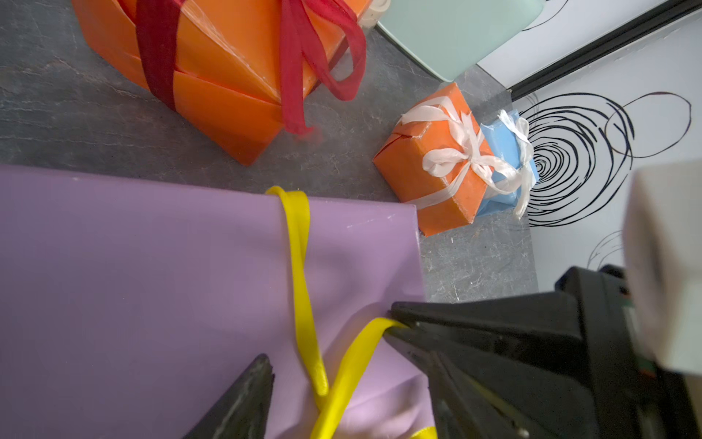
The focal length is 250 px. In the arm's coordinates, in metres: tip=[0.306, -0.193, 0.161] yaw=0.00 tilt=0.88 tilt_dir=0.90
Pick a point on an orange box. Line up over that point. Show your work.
Orange box: pixel (227, 64)
Going straight down, the gripper lands at: (323, 348)
Gap right in the picture ≈ -0.044 m
Gap up in the picture ≈ 0.140 m
Picture right, in the arm's axes = (cos(yaw), sin(yaw)) = (cos(0.00), sin(0.00)) = (1.000, 0.000)
Picture up, in the arm's axes = (-sin(yaw), cos(yaw)) = (0.000, 1.000)
Move = gap right · picture right + gap up · picture up = -0.044 · (1.000, 0.000) + 0.140 · (0.000, 1.000) = (-0.044, 0.140) m
Goal = tip + move = (0.306, -0.193) + (-0.044, 0.140) = (0.262, -0.053) m
Distance to move = √((-0.044)² + 0.140²) = 0.147 m
Lined up before the move (within 0.02 m)? 0.147 ≥ 0.02, so no
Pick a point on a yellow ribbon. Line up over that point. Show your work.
Yellow ribbon: pixel (332, 398)
Going straight down, the gripper lands at: (323, 348)
Gap right in the picture ≈ 0.002 m
Gap up in the picture ≈ -0.018 m
Picture right, in the arm's axes = (cos(yaw), sin(yaw)) = (cos(0.00), sin(0.00)) = (1.000, 0.000)
Picture up, in the arm's axes = (-sin(yaw), cos(yaw)) = (0.000, 1.000)
Move = gap right · picture right + gap up · picture up = 0.002 · (1.000, 0.000) + (-0.018) · (0.000, 1.000) = (0.002, -0.018) m
Goal = tip + move = (0.306, -0.193) + (0.002, -0.018) = (0.308, -0.211) m
Distance to move = √(0.002² + (-0.018)²) = 0.018 m
Lined up before the move (within 0.02 m)? 0.018 < 0.02, so yes
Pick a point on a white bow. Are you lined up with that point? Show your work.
White bow: pixel (440, 160)
Going straight down, the gripper lands at: (323, 348)
Gap right in the picture ≈ 0.178 m
Gap up in the picture ≈ 0.146 m
Picture right, in the arm's axes = (cos(yaw), sin(yaw)) = (cos(0.00), sin(0.00)) = (1.000, 0.000)
Picture up, in the arm's axes = (-sin(yaw), cos(yaw)) = (0.000, 1.000)
Move = gap right · picture right + gap up · picture up = 0.178 · (1.000, 0.000) + 0.146 · (0.000, 1.000) = (0.178, 0.146) m
Goal = tip + move = (0.306, -0.193) + (0.178, 0.146) = (0.484, -0.047) m
Distance to move = √(0.178² + 0.146²) = 0.230 m
Lined up (within 0.02 m)? 0.230 ≥ 0.02, so no
